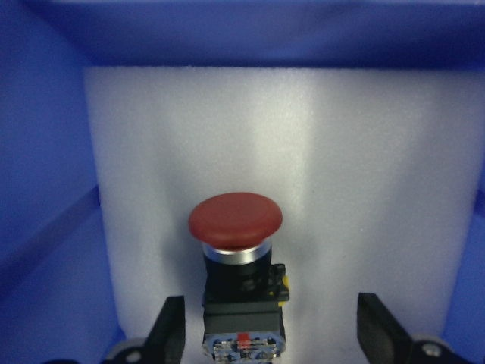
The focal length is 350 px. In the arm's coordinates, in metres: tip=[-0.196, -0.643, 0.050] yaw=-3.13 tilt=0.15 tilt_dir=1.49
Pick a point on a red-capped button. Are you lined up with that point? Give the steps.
Red-capped button: pixel (231, 221)
Spot straight below the gripper: (269, 308)
Offset right in the image ~ -0.015 m
Offset up in the image ~ 0.045 m
Image right, in the arm's axes = (cos(yaw), sin(yaw)) = (cos(-3.13), sin(-3.13)) = (-1.000, -0.012)
Image up, in the arm's axes = (-sin(yaw), cos(yaw)) = (0.012, -1.000)
Move = offset right * image right + offset up * image up = -0.015 * (-1.000, -0.012) + 0.045 * (0.012, -1.000) = (0.016, -0.045) m
New position = tip + move = (-0.196, -0.643) + (0.016, -0.045) = (-0.180, -0.688) m
Length of the move = sqrt(0.016**2 + (-0.045)**2) = 0.048 m
Lined up (within 0.02 m)? 0.048 >= 0.02, so no
